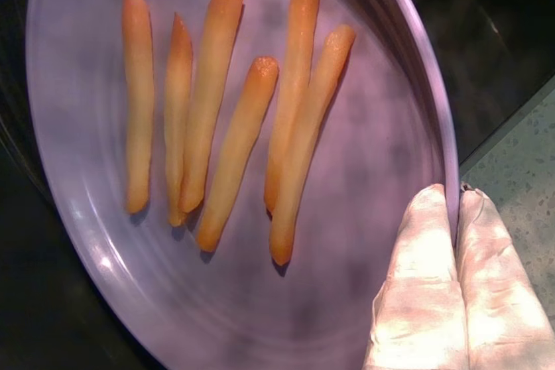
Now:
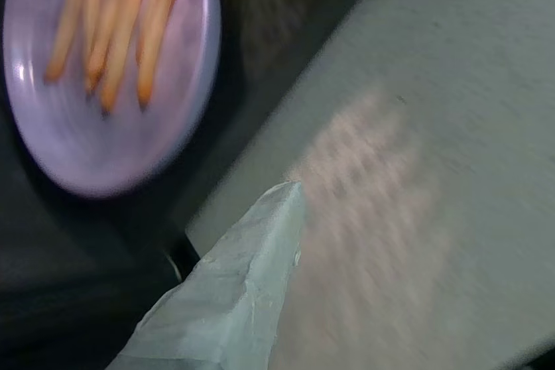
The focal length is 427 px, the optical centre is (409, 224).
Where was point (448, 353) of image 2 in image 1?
out of view
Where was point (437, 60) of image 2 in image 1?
out of view
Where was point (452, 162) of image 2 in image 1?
out of view
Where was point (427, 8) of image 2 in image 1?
out of view
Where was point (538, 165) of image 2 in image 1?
out of view
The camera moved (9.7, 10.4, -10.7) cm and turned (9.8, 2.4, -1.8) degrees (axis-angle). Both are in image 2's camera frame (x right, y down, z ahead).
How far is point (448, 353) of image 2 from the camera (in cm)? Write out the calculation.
In image 1: out of view, so can't triangulate
Depth by eye ≈ 29.1 cm
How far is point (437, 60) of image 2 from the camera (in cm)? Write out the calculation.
In image 1: out of view, so can't triangulate
Depth by eye ≈ 26.9 cm
